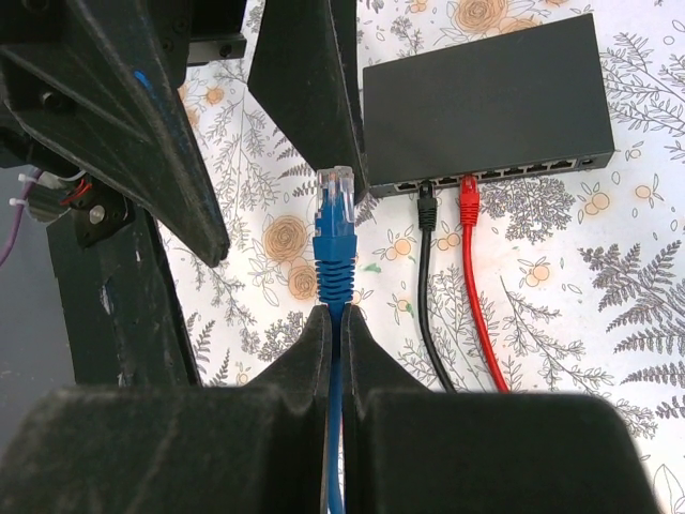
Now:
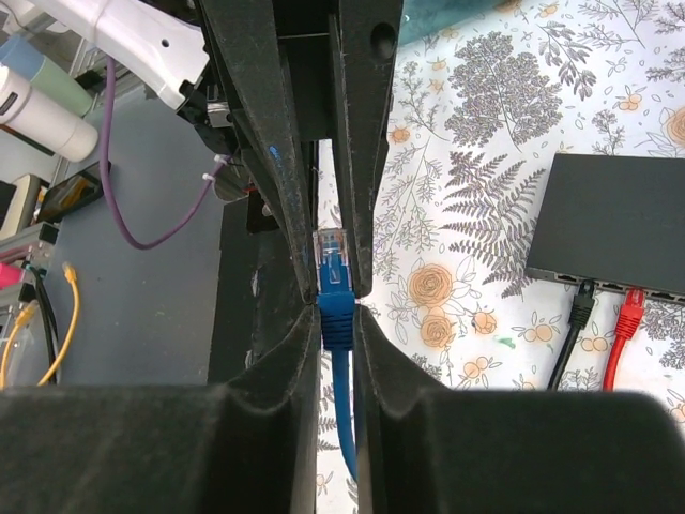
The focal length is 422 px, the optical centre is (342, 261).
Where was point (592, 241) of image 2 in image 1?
[417, 142]
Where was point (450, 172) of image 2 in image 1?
hidden
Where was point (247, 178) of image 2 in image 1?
[64, 189]
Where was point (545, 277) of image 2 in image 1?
[388, 193]
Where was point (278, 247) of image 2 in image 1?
[120, 253]
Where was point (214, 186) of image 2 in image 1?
[28, 210]
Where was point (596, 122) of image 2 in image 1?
[395, 31]
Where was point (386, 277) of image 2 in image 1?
[240, 245]
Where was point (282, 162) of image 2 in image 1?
moved
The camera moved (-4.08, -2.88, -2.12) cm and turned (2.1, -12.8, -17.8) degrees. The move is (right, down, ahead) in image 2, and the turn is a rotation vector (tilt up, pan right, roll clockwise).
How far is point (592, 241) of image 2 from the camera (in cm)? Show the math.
Match in image 1: (417, 142)
Lens distortion: small
Corrected for the turn = (417, 142) rotated by (-2.1, 12.8, 17.8) degrees = (551, 195)
Parallax in y = 195 - 241 = -46 px
Pixels from centre = 195 - 261 = -66 px
Depth = (focal length * move down - pixels from centre * move ahead) / parallax = (422 * (-2.88) - (-66) * (-2.12)) / (-46) = (-1215.36 - 139.92) / (-46) = -1355.28 / (-46) = 29.5 cm
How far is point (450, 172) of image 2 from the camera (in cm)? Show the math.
Match in image 1: hidden, so can't triangulate
Estimated depth ≈ 40.2 cm
